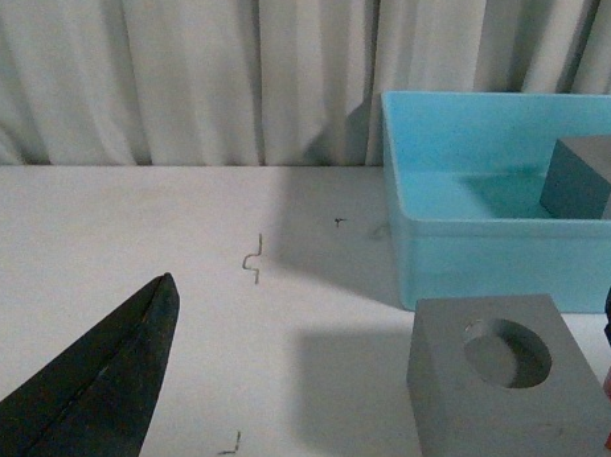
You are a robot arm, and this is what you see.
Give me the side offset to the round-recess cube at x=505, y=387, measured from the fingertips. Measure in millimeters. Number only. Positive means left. -90
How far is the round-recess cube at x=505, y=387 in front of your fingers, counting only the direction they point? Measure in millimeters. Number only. 120
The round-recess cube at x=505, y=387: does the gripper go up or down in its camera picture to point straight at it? down
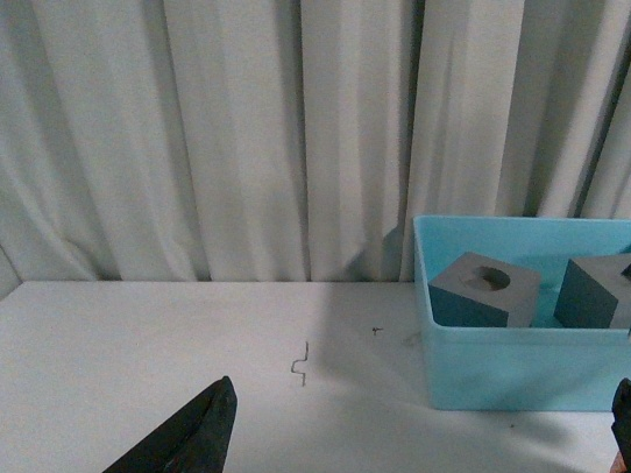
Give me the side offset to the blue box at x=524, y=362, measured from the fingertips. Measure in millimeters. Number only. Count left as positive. -122
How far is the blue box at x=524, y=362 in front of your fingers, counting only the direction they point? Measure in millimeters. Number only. 235
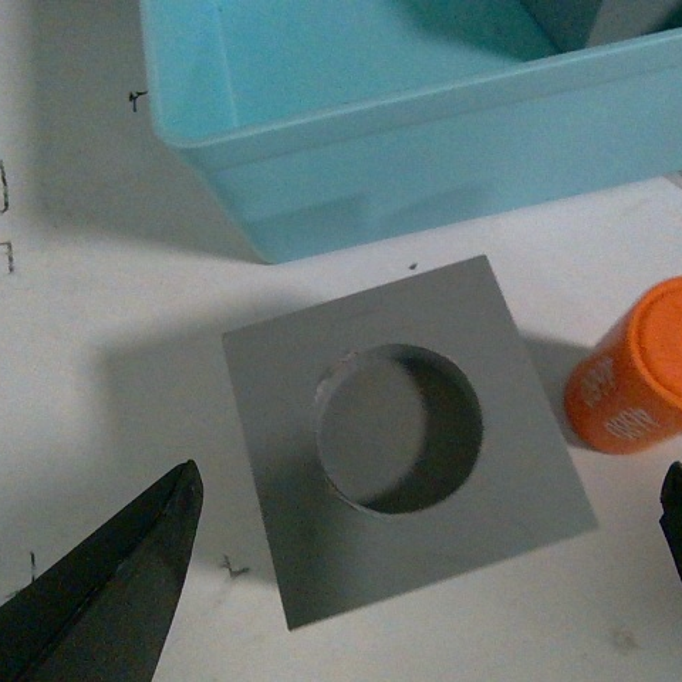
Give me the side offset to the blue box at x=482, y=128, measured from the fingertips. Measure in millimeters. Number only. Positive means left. -32
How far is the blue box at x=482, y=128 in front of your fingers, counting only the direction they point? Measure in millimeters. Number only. 134
